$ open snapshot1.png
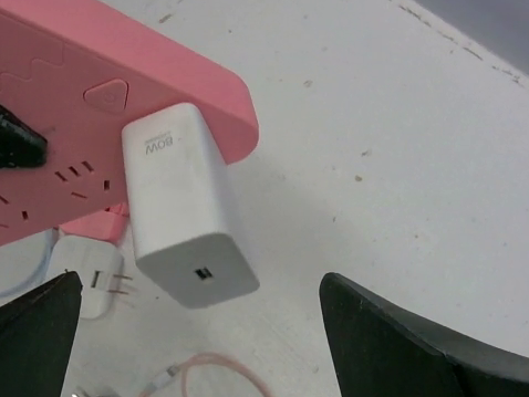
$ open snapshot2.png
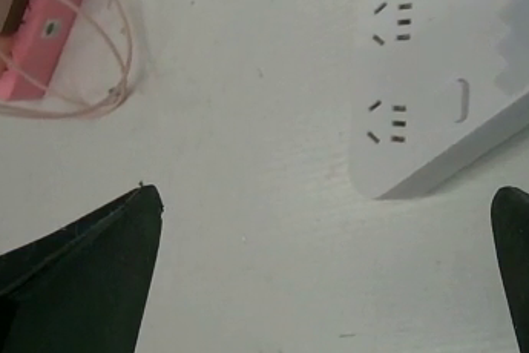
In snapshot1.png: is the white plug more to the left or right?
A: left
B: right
A
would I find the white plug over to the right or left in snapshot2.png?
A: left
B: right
B
